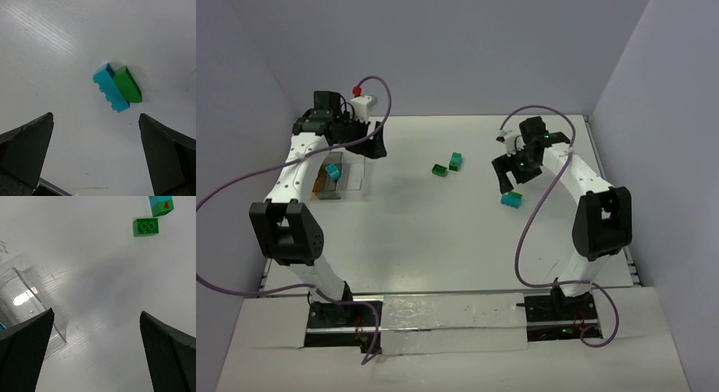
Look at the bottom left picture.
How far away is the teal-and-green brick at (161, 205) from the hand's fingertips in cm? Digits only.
28.7
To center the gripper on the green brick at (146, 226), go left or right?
right
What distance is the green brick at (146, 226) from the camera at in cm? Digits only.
32.4
